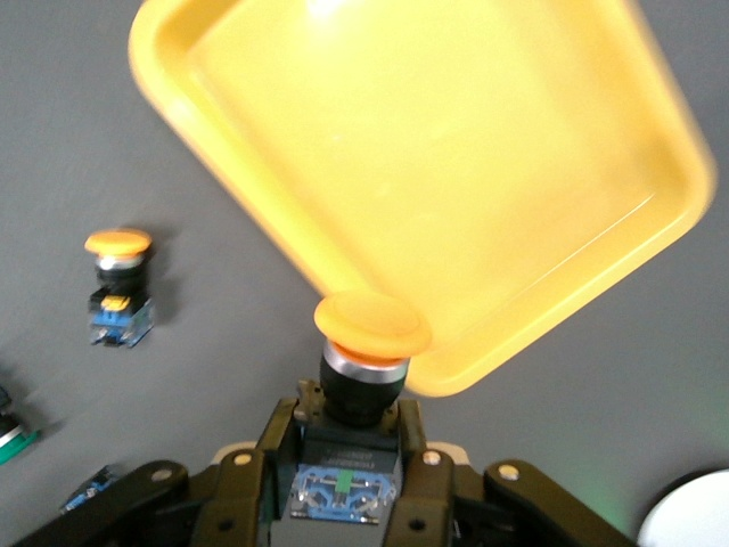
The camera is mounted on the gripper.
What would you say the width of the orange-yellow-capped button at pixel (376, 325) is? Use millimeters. 38 mm
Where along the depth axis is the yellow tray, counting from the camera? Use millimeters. 318 mm
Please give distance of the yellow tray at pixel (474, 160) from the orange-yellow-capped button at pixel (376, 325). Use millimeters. 217 mm
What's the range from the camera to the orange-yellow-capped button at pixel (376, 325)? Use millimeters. 141 mm
